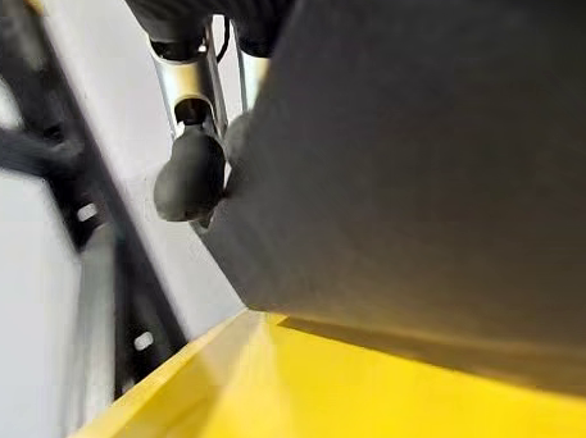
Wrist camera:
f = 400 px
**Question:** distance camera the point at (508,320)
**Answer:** 0.079 m

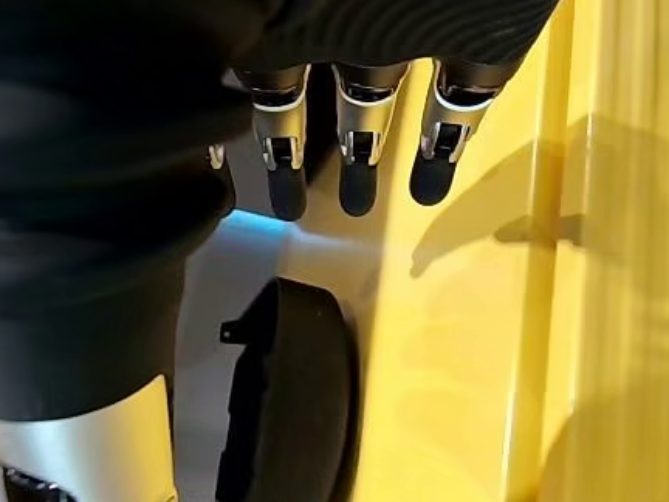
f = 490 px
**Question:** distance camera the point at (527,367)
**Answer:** 0.118 m

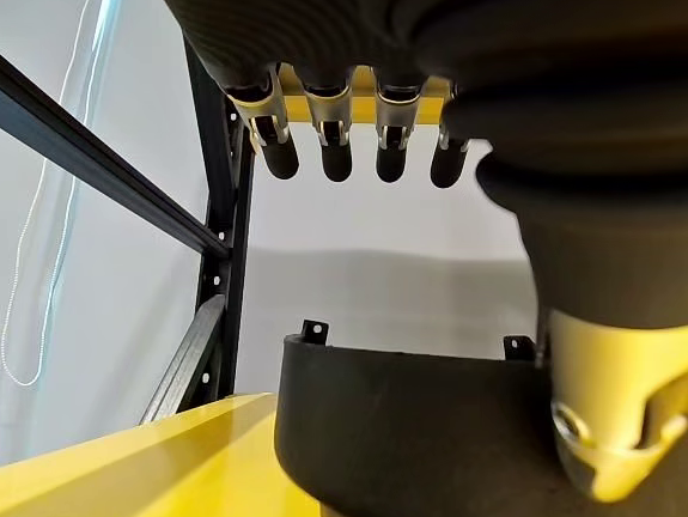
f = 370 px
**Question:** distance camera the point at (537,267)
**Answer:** 0.066 m

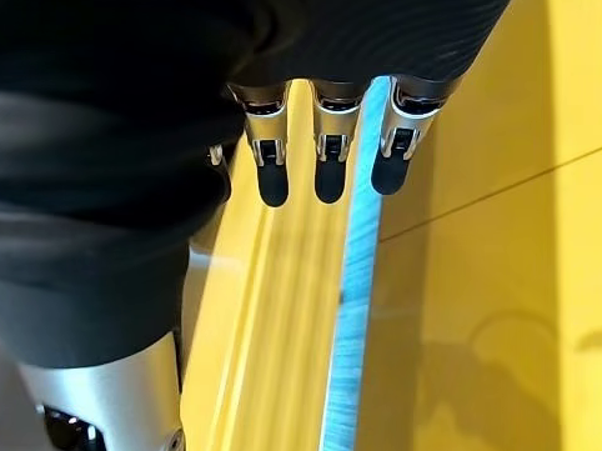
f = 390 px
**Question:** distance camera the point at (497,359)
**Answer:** 0.329 m

